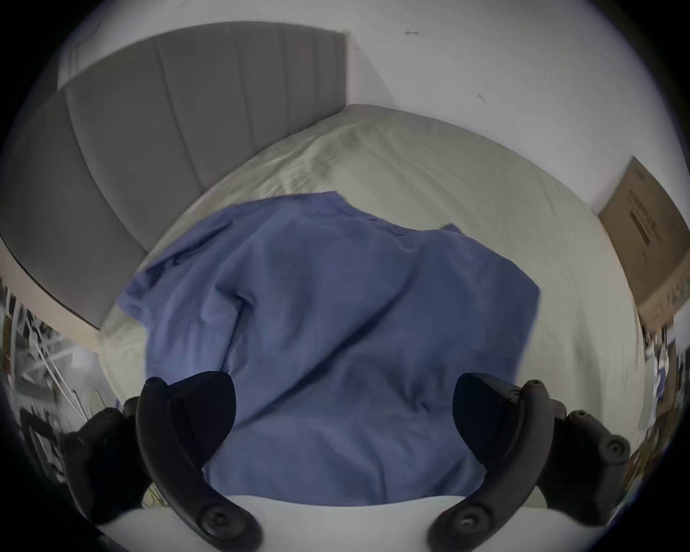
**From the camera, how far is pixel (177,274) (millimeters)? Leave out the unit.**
195

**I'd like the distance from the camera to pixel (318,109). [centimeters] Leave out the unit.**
52.8

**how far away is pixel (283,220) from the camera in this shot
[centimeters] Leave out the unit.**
22.9

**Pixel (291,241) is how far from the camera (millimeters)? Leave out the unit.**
215

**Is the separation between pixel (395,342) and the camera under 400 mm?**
Yes.

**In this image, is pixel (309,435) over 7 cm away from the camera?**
Yes.

